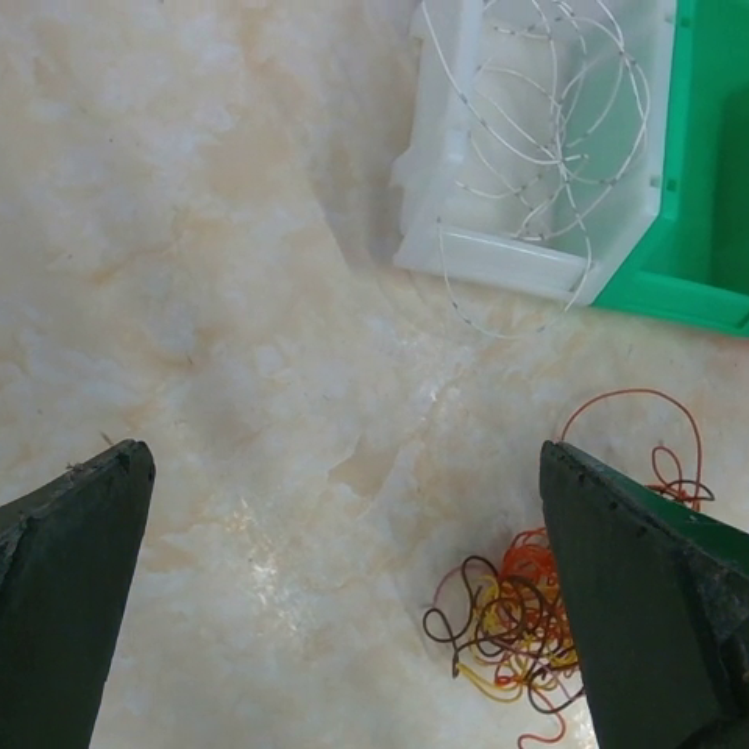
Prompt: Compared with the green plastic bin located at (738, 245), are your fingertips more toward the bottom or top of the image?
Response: The fingertips are closer to the bottom edge than the green plastic bin located at (738, 245).

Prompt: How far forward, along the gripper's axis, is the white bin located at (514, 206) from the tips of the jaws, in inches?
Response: 10.0 in from the fingertips.

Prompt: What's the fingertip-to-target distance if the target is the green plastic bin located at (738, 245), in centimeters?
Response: 38.6 cm in a straight line.

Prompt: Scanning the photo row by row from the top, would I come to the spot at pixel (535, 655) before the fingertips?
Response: No.

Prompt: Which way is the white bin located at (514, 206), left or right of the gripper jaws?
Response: Right.

